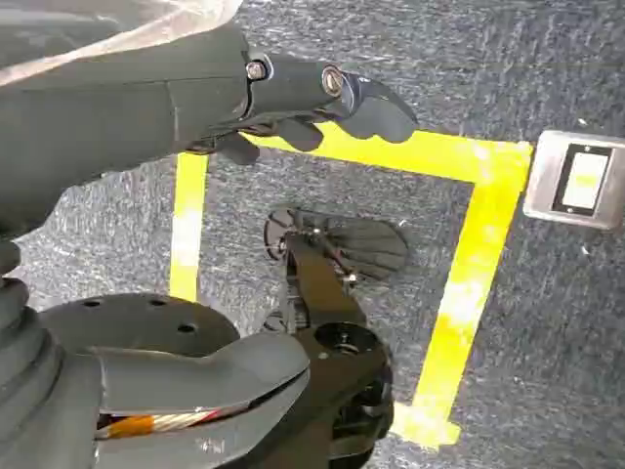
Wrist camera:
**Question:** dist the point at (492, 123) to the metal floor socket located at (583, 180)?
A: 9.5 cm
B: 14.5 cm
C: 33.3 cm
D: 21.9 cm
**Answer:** B

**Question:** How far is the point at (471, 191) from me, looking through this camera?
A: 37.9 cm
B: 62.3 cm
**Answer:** B

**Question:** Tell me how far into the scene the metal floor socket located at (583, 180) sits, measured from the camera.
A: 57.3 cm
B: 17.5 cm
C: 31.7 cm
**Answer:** A

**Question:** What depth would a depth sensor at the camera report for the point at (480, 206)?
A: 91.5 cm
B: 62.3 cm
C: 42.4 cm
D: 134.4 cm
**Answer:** B

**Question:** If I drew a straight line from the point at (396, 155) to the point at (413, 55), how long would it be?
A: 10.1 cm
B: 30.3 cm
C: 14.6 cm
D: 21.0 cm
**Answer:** C

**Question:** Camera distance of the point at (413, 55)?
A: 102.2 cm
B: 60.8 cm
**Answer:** B

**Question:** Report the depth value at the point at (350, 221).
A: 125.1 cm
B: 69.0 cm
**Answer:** B

